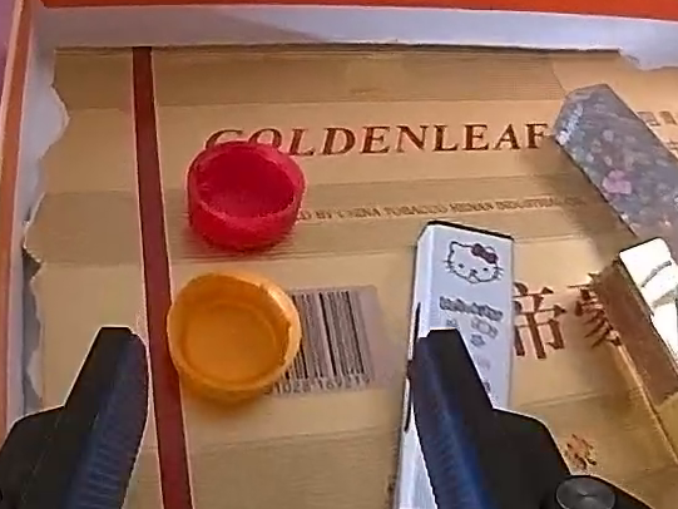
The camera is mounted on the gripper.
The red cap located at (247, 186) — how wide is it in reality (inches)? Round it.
About 1 in, judging by the image.
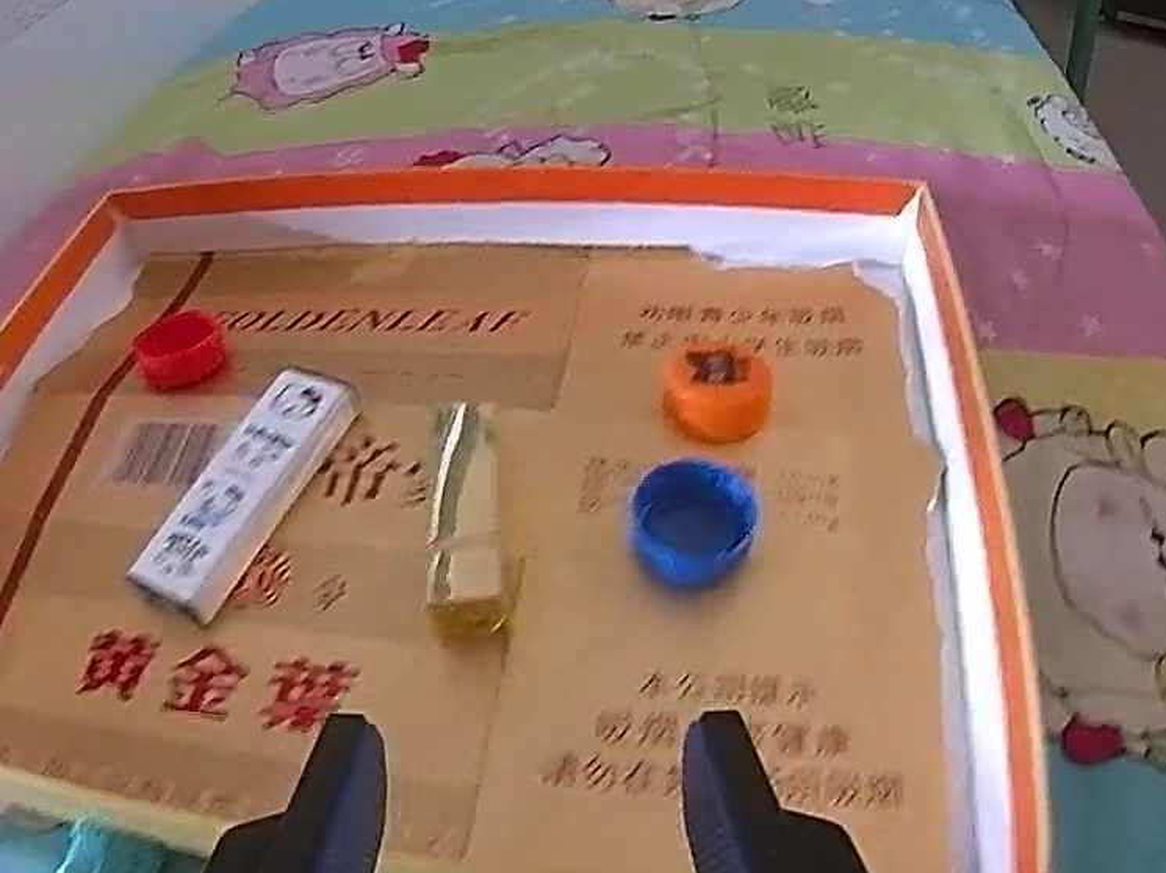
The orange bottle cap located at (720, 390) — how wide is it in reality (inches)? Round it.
About 1 in, judging by the image.
